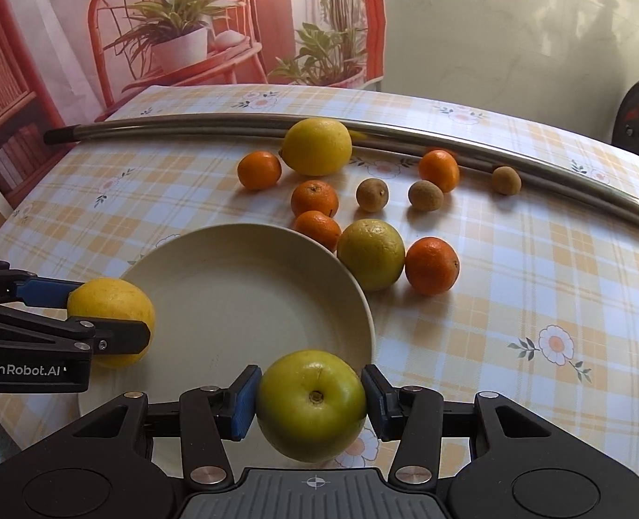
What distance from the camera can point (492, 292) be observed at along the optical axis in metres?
0.23

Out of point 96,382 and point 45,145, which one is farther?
point 45,145

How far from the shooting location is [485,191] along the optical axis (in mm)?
300

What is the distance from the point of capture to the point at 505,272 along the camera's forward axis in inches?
9.49

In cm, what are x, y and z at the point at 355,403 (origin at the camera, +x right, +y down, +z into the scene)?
(1.2, 4.9, 11.2)

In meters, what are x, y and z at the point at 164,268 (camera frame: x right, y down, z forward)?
(-0.119, 0.005, 0.249)

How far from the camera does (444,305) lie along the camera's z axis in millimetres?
229

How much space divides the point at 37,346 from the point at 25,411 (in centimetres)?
19.9

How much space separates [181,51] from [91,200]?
529 millimetres

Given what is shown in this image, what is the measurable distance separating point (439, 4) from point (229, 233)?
1.29m

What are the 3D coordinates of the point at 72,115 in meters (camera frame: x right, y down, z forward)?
(-0.533, -0.331, 0.574)

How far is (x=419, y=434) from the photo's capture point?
7.0 centimetres

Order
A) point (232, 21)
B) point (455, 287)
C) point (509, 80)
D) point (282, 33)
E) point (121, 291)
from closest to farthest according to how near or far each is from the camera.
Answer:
point (121, 291), point (455, 287), point (232, 21), point (282, 33), point (509, 80)

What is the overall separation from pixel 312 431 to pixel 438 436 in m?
0.05

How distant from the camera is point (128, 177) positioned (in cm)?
37.3

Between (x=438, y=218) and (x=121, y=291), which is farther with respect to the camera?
(x=438, y=218)

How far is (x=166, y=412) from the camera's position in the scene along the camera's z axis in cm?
8.1

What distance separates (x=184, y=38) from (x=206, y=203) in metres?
0.61

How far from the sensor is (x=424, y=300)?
233 millimetres

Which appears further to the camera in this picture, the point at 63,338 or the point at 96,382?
the point at 96,382

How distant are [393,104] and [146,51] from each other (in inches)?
23.10

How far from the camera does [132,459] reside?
0.173ft

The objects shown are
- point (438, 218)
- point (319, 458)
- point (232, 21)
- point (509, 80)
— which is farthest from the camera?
point (509, 80)
